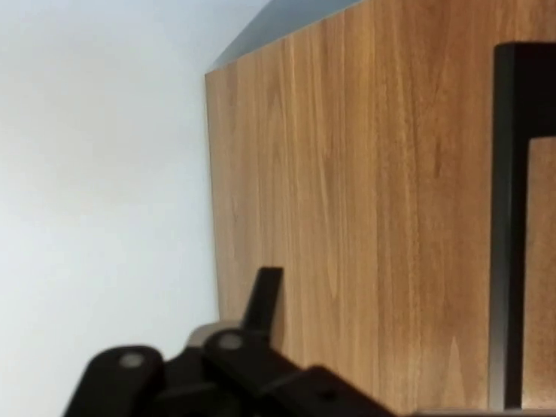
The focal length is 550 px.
What depth would a depth sensor at the camera report for the pale wall @ column 66, row 214? I need it in m.

0.694

Work out how far the pale wall @ column 66, row 214 is from pixel column 448, row 315. I need it in m.

0.532

Based on this photo, what's the distance between pixel column 142, row 136 and pixel column 348, row 12? I need it in m.

0.408

